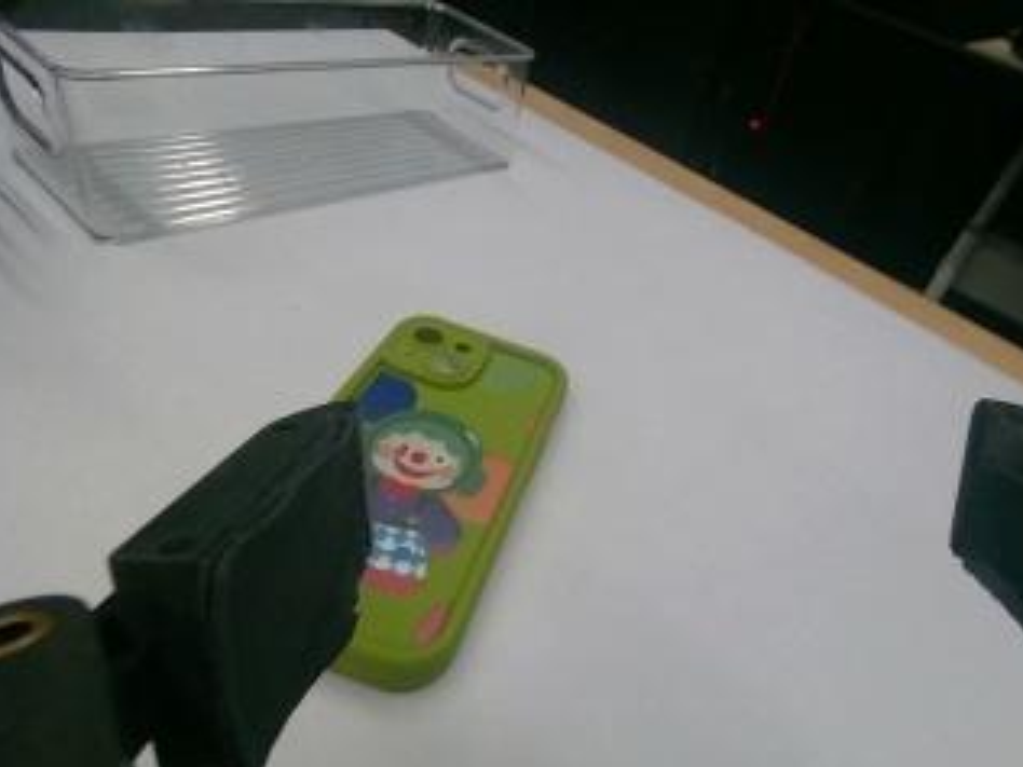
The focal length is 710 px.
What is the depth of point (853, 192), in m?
1.774
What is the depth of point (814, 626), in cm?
24.1
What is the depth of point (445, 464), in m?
0.240
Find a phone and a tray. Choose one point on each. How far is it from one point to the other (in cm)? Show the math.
Phone: at (458, 396), depth ~ 26.9 cm
Tray: at (205, 111), depth ~ 31.2 cm
Offset across the image ~ 17.6 cm
Depth offset = 31.2 - 26.9 = 4.3 cm
Straight-line distance = sqrt(offset across the image**2 + depth offset**2) = sqrt(17.6**2 + 4.3**2) = 18.1 cm
